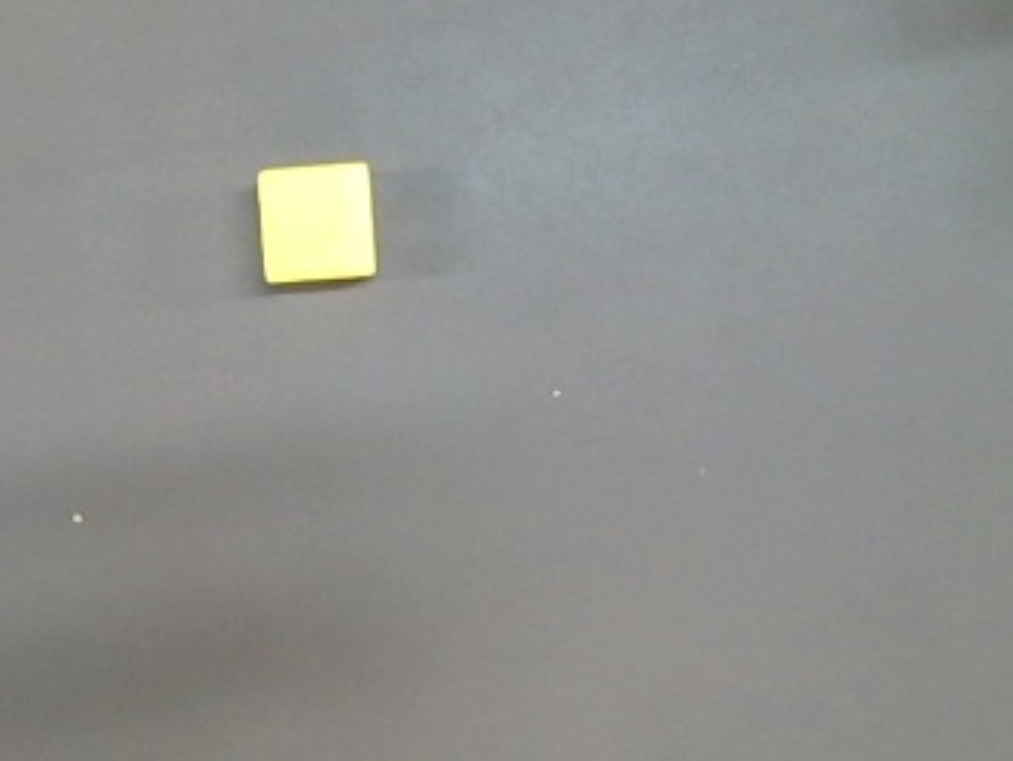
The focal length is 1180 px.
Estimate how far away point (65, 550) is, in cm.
59.5
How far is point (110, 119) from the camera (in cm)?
55.9
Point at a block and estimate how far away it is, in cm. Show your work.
Location: (313, 225)
Edge pixels: (314, 165), (322, 286)
Span in the image = √((322 - 314)² + (286 - 165)²) = 121 px
Real span ≈ 5.3 cm
Depth = focal length · real span / span in the image = 1180 · 5.3 / 121 = 51.7 cm
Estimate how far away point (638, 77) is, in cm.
54.6
